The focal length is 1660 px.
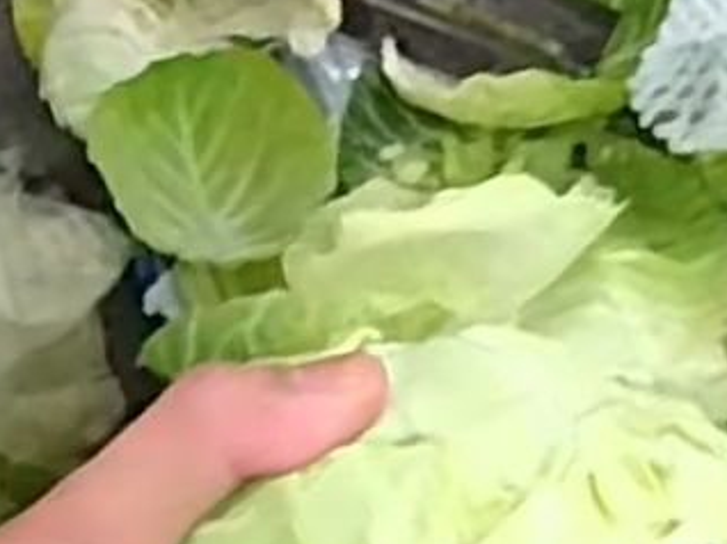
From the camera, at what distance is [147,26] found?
0.733 metres

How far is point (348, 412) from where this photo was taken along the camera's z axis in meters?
0.289

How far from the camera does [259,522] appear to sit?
28.4cm

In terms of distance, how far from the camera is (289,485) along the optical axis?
286 millimetres

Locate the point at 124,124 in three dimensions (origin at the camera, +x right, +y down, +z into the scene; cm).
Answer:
(-10.0, -6.2, 69.0)

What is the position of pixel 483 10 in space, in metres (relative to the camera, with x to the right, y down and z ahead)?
(0.054, -0.119, 0.758)

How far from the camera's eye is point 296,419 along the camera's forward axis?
287mm

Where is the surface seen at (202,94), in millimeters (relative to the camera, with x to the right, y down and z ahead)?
(-70, -77, 720)

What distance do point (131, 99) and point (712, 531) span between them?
44.8 cm

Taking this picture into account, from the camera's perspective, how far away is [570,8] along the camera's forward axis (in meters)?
0.754

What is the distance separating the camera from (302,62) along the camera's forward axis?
0.736 m

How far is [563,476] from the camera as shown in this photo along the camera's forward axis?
0.279 metres

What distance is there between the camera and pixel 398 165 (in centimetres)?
72.8

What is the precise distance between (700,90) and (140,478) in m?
0.412
